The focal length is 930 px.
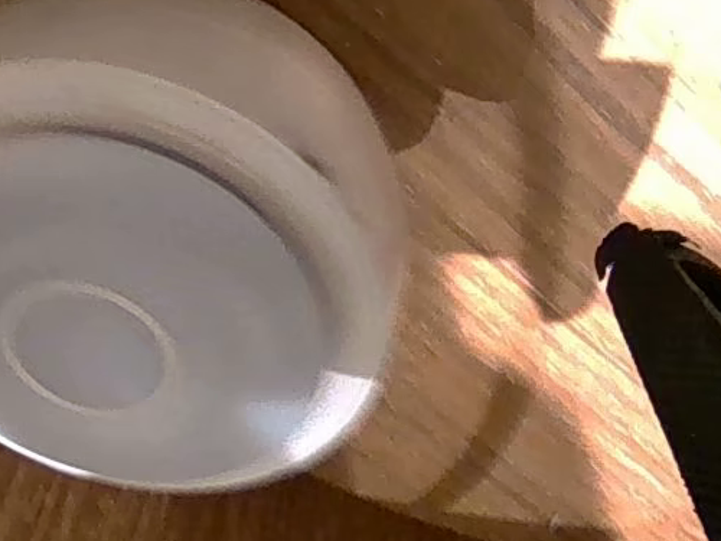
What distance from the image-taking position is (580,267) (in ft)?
0.586

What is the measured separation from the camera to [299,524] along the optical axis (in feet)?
0.706

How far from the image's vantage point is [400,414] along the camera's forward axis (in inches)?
8.15

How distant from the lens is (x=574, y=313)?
0.608ft

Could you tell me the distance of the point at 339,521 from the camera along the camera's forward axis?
221mm

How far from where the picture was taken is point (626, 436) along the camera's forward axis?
0.207 meters

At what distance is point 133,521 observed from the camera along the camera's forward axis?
0.189 m

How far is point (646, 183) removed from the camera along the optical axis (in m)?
0.166

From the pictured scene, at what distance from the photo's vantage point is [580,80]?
15.5cm
